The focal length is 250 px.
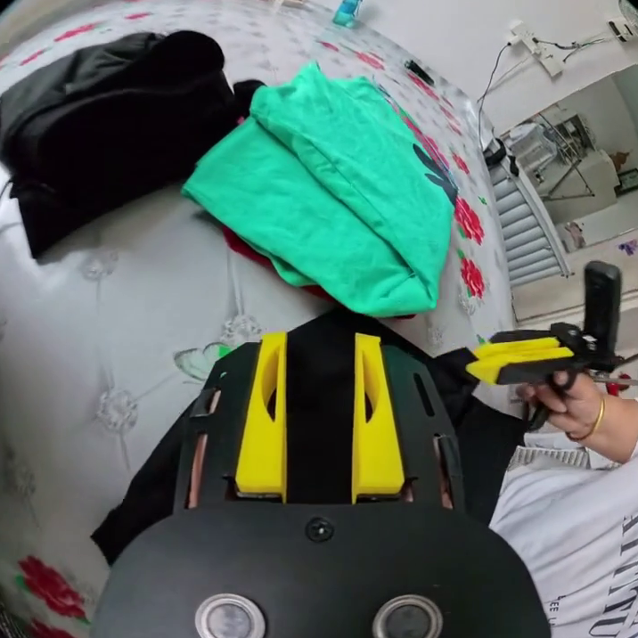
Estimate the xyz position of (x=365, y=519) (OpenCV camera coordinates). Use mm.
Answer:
(10, 45, 44)

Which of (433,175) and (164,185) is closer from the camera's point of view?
(164,185)

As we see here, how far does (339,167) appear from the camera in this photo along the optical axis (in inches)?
5.75

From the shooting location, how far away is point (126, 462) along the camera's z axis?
0.100 m

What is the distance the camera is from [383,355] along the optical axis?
0.105 metres

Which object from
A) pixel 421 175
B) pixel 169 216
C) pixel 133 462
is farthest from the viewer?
pixel 421 175

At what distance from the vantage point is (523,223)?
96.2cm

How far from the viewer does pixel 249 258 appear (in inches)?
6.57

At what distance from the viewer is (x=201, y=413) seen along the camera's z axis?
0.253 feet

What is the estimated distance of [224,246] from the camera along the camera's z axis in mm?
162

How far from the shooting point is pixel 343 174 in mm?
147

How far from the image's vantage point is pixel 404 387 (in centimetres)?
8.9

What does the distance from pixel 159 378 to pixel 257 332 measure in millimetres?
66

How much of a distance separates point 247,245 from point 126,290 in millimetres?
85

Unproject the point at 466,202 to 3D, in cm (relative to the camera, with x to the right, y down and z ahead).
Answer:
(26.5, -21.6, 38.0)

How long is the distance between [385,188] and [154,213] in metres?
0.161

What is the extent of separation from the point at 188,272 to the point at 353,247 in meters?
0.104

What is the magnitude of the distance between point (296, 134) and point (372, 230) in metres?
0.083

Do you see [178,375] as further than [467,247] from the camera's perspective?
No

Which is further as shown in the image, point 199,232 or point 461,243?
point 461,243

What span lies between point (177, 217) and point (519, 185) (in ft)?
4.322

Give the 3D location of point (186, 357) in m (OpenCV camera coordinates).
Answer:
(-0.078, 0.022, 0.134)

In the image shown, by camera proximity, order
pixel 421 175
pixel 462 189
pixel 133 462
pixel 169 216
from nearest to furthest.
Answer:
pixel 133 462 < pixel 169 216 < pixel 421 175 < pixel 462 189
